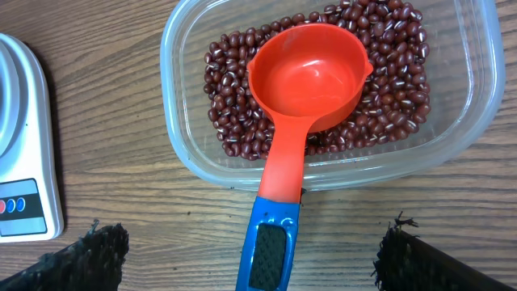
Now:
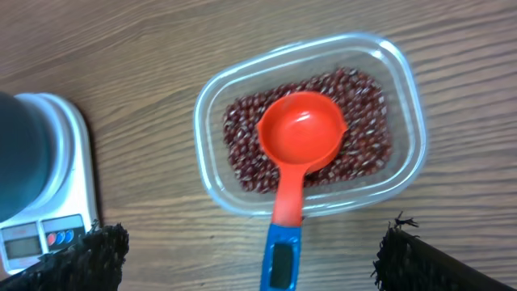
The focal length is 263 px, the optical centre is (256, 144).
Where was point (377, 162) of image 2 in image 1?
[407, 124]
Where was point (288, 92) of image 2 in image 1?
[293, 26]
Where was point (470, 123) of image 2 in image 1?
out of view
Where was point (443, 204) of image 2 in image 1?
[486, 185]
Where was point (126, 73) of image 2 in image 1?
[94, 11]
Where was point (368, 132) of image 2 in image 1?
[398, 84]
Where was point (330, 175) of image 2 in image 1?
[342, 139]
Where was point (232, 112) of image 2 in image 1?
[216, 52]
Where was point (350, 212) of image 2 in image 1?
[362, 191]
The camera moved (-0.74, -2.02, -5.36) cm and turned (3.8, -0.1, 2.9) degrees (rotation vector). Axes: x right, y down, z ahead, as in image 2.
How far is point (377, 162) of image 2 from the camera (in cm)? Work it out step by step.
Match in image 1: (407, 124)
Lens distortion: small
With the camera's turn undone = (407, 124) rotated by (-3.8, 0.1, -2.9) degrees = (406, 134)
Shift in x = 406 - 377 = 29 px
Pixels from centre = 406 - 256 = 150 px
Depth = (focal length · move right - pixels from centre · move ahead) / shift = (263 · (-0.74) - 150 · (-5.36)) / 29 = (-194.62 - (-804)) / 29 = 609.38 / 29 = 21.0 cm
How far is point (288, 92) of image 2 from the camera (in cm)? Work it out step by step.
Match in image 1: (293, 26)
Lens distortion: small
With the camera's turn undone = (293, 26) rotated by (-3.8, 0.1, -2.9) degrees = (287, 45)
Shift in y = 45 - 92 = -47 px
Pixels from centre = 45 - 144 = -99 px
Depth = (focal length · move down - pixels from centre · move ahead) / shift = (263 · (-2.02) - (-99) · (-5.36)) / (-47) = (-531.26 - 530.64) / (-47) = -1061.9 / (-47) = 22.6 cm
